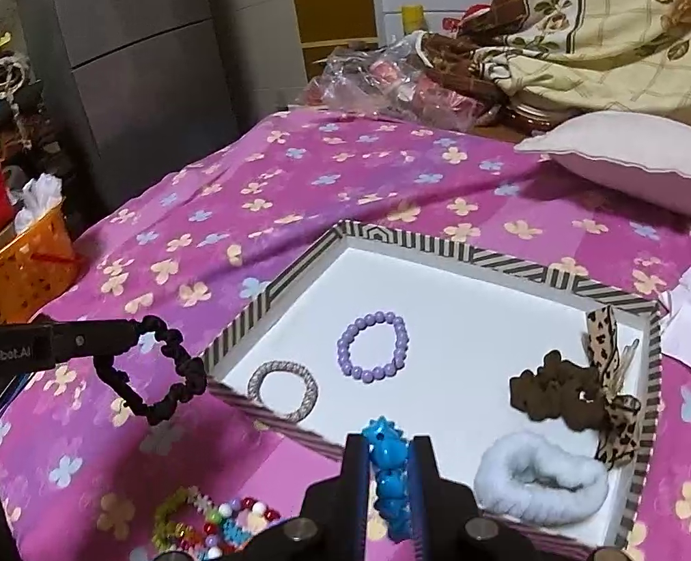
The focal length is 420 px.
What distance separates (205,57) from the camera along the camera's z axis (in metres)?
1.29

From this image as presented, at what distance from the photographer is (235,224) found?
576mm

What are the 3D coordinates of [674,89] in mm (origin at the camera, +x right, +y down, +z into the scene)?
(615, -407, 564)

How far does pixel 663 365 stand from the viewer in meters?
0.28

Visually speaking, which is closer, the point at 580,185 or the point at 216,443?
the point at 216,443

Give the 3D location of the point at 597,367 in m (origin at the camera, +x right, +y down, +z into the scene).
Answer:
(0.191, 0.061, 0.270)

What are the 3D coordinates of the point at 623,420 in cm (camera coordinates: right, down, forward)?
(16.9, 8.1, 20.4)

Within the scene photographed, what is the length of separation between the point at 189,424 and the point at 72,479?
0.13 meters

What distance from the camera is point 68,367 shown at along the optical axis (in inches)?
15.81

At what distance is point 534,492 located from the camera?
18.4cm

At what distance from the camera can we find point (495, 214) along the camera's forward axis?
0.50 m

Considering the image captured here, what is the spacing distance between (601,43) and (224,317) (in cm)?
93.0

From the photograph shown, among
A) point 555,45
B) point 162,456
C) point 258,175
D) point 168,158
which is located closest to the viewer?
point 162,456

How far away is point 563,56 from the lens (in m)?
0.74

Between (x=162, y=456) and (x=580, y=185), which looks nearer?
(x=162, y=456)

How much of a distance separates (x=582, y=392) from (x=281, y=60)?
1.69 meters

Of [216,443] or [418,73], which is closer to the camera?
[216,443]

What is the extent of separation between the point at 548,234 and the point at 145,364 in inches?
18.36

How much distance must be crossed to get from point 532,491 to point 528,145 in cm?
41.5

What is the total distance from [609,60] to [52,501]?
3.782 ft

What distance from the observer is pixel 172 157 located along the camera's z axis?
4.460 ft

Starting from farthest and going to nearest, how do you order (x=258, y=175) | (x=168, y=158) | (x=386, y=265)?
1. (x=168, y=158)
2. (x=258, y=175)
3. (x=386, y=265)

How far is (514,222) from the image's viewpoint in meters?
0.47
